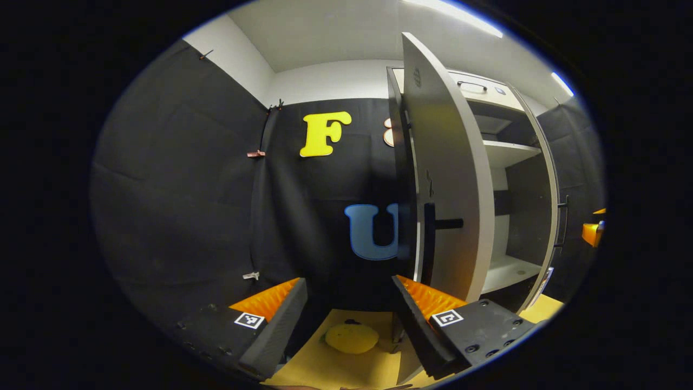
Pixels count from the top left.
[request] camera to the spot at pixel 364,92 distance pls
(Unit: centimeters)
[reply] Around 101.0 cm
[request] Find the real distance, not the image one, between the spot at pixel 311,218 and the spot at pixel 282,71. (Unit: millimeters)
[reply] Around 1756 mm
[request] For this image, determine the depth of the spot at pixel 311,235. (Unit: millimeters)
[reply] Around 852 mm
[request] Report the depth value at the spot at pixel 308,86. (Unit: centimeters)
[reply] Around 111.7 cm
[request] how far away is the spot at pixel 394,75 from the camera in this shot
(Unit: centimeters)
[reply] Around 38.7 cm
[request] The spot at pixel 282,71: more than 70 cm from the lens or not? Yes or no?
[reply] Yes
